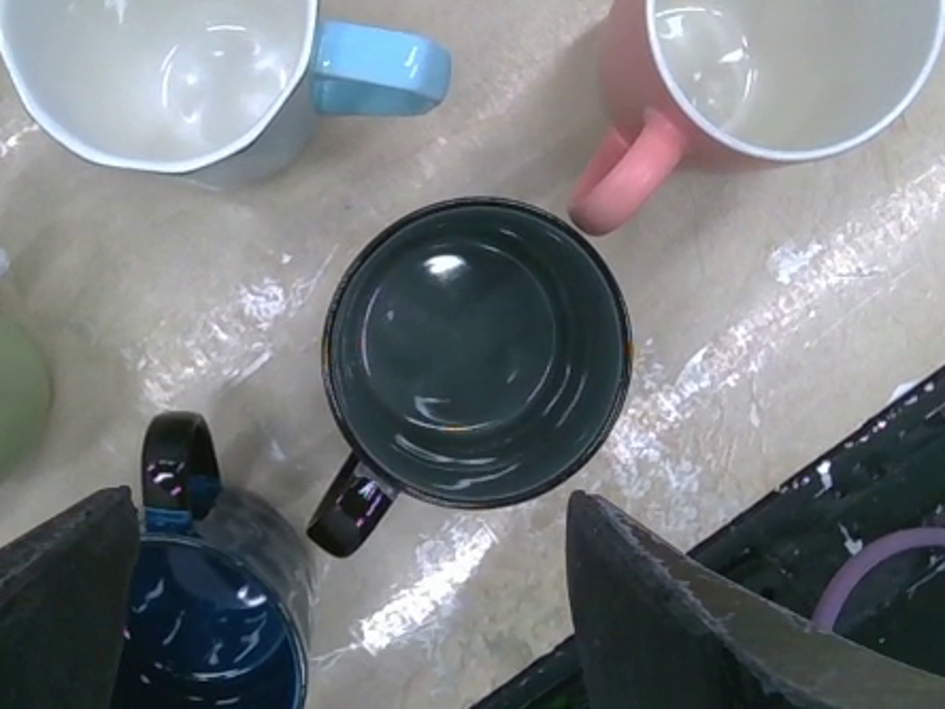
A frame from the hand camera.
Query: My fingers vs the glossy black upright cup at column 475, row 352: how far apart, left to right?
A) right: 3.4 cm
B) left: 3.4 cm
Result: A)
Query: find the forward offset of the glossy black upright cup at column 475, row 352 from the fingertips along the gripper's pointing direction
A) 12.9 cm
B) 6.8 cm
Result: A)
